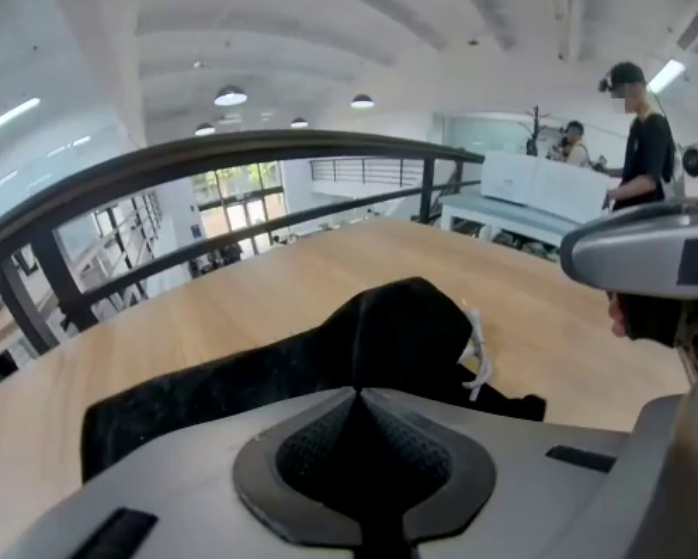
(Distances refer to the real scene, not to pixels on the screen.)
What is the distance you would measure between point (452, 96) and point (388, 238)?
5.66m

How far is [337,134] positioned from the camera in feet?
1.87

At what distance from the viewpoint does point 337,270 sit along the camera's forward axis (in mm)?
362

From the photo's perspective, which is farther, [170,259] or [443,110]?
[443,110]

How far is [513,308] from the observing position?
0.26 m

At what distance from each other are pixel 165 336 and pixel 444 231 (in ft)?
2.06

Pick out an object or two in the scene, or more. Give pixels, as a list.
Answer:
- bag (222, 382)
- drawstring (475, 353)

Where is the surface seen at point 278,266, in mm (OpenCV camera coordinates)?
(-130, -25, 384)

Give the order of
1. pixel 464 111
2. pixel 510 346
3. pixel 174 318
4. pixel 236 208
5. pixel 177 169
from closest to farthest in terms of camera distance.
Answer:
pixel 510 346, pixel 174 318, pixel 177 169, pixel 464 111, pixel 236 208

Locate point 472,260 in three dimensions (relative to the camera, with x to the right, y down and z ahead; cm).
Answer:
(24.3, -3.8, 38.4)

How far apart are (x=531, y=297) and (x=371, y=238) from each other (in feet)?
1.13

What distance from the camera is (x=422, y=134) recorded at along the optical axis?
4649 millimetres

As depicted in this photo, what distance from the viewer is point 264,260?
16.09 inches

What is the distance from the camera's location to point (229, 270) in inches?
15.00

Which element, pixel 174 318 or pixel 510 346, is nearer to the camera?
pixel 510 346

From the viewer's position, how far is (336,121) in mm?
5521

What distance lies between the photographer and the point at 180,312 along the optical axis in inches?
10.68

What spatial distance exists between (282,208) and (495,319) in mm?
7316
